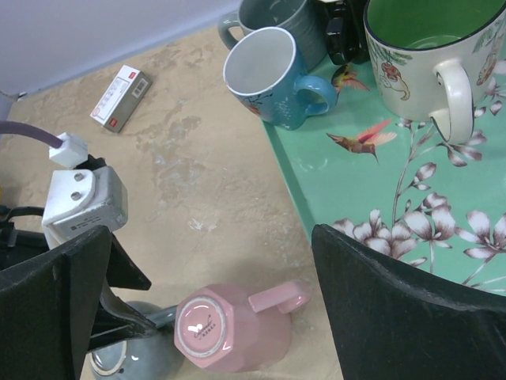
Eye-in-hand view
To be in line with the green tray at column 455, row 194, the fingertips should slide 0.224 meters right.
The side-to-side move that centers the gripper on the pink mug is 0.015 meters right.
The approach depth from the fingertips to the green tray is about 0.115 meters.
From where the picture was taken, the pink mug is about 0.268 meters away.
